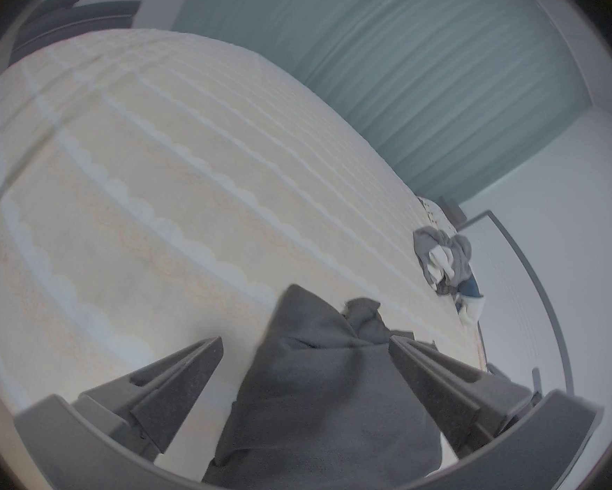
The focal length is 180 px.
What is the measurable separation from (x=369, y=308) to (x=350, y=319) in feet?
0.098

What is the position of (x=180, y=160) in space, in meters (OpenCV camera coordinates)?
(-0.120, -0.082, 0.144)

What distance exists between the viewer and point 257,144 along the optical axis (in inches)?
9.24

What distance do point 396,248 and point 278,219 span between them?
291 mm

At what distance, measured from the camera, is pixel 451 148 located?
1.129m

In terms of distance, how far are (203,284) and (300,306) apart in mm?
71

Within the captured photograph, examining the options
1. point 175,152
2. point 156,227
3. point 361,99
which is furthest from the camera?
point 361,99

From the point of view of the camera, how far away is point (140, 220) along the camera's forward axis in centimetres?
10.1

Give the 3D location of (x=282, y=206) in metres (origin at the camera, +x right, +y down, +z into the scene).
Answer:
(-0.026, -0.043, 0.203)

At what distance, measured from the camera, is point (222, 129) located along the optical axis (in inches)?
8.01

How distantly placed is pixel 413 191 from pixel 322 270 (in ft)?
5.554

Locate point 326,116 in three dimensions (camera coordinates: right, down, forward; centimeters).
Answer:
(8.8, -54.6, 67.7)

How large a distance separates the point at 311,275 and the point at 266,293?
0.181ft

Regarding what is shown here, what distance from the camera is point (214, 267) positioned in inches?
4.82

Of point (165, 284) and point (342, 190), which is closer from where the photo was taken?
point (165, 284)

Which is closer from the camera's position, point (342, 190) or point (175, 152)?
point (175, 152)

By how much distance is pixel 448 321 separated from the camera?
416 mm

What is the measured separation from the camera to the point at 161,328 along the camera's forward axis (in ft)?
0.268

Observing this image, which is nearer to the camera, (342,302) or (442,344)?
(342,302)

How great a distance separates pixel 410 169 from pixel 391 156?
0.207m

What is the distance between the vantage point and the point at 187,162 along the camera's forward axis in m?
0.149

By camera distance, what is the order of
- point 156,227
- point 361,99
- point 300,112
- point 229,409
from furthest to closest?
point 361,99 → point 300,112 → point 156,227 → point 229,409

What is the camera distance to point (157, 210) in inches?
4.42
